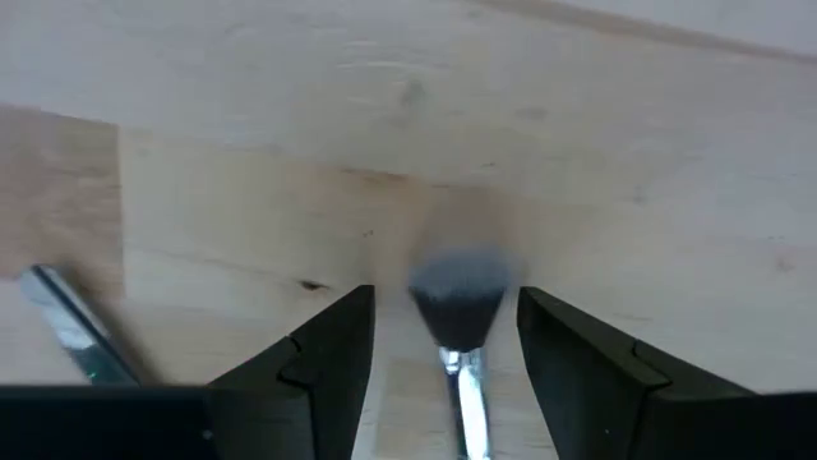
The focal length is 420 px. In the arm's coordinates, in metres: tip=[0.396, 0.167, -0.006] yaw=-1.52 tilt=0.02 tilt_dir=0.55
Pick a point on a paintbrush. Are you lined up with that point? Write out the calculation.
Paintbrush: at (456, 307)
Going straight down, the gripper lands at: (448, 294)
Offset right in the image ≈ 0.002 m
Offset up in the image ≈ -0.004 m
Image right, in the arm's axes = (cos(yaw), sin(yaw)) = (cos(-1.52), sin(-1.52)) = (0.051, -0.999)
Image up, in the arm's axes = (-sin(yaw), cos(yaw)) = (0.999, 0.051)
Move = offset right * image right + offset up * image up = 0.002 * (0.051, -0.999) + (-0.004) * (0.999, 0.051) = (-0.004, -0.002) m
New position = tip + move = (0.396, 0.167) + (-0.004, -0.002) = (0.392, 0.165) m
Length of the move = sqrt((-0.004)^2 + (-0.002)^2) = 0.004 m
Lined up (within 0.02 m)? 0.004 < 0.02, so yes
